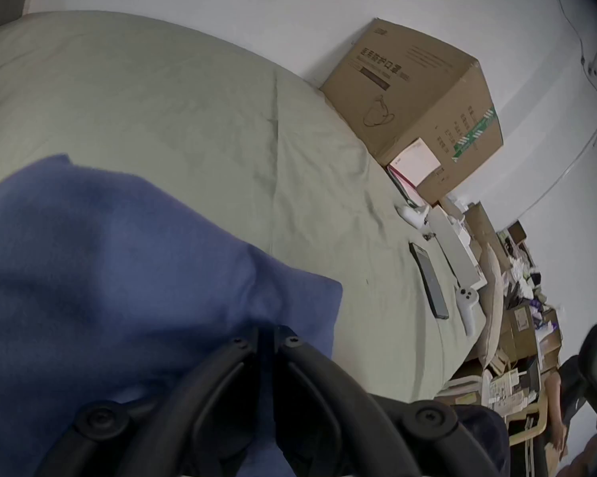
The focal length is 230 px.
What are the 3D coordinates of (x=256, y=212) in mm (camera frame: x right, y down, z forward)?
(-38, -24, 202)

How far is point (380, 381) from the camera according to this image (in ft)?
0.619

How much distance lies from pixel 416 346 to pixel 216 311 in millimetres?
274

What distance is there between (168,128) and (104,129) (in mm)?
68

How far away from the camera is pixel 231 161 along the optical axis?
220mm

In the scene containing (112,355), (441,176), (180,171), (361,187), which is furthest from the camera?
(441,176)

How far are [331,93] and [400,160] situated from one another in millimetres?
487

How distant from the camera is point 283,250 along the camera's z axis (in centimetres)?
19.8

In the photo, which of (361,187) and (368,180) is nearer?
(361,187)

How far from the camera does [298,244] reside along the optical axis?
0.705 ft

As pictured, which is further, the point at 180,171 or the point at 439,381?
the point at 439,381

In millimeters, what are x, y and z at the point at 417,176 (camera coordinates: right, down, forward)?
(455, -226, 767)

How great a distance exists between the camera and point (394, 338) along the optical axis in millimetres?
237

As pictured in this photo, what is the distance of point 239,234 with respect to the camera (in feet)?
0.580

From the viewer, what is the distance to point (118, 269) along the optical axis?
93 millimetres

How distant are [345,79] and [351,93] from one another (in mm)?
117

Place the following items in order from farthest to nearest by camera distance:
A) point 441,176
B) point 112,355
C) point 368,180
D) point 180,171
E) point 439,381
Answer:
point 441,176
point 368,180
point 439,381
point 180,171
point 112,355

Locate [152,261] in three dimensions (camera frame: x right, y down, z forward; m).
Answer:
(-0.079, 0.013, 0.106)

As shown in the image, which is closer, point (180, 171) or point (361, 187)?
point (180, 171)

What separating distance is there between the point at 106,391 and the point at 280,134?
1.189ft

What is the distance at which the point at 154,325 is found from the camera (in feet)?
0.321

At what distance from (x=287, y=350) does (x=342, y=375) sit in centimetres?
2.4

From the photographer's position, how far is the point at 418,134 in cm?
60.6
